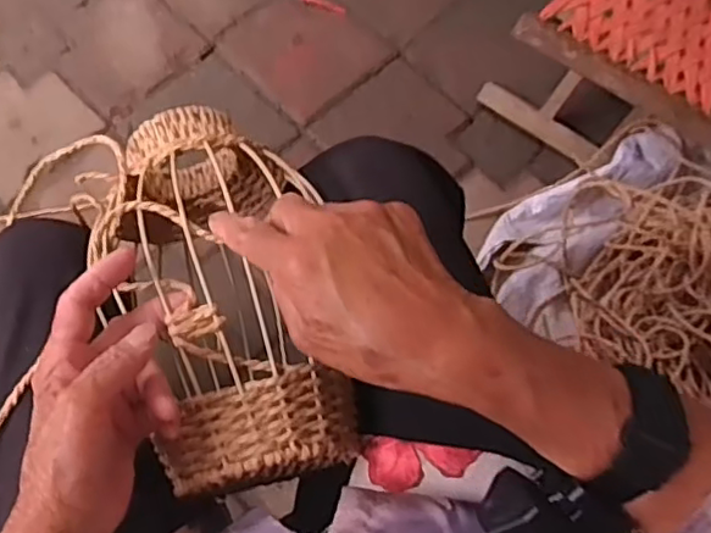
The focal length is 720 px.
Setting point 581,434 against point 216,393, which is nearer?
point 581,434

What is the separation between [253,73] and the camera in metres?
1.100

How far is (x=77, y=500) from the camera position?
0.327 metres

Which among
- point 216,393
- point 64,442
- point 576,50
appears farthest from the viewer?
point 576,50

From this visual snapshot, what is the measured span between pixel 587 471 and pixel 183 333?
216mm

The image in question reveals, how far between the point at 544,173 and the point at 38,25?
817 millimetres

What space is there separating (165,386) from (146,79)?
80.1cm

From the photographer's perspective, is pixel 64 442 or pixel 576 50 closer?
pixel 64 442

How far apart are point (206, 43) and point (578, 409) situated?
933 mm

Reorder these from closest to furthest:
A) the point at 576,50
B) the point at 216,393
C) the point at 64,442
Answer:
the point at 64,442, the point at 216,393, the point at 576,50

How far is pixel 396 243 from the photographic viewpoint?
361mm

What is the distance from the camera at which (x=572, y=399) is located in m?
0.345

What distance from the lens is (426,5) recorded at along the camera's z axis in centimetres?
121.7

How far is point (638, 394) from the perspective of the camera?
14.27 inches

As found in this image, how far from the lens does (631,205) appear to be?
102.1 centimetres

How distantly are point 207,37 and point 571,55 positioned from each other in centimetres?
52.0

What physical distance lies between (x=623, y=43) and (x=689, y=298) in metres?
0.325

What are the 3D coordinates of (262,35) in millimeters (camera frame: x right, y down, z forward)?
(-154, -356, 1131)

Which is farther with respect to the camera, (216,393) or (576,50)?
(576,50)

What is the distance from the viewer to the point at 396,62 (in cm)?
115.5

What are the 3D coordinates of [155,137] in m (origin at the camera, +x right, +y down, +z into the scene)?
(-0.143, -0.090, 0.492)

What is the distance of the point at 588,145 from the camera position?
111.2 centimetres

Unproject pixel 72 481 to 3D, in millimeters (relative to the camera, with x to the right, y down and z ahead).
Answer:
(-137, 103, 324)
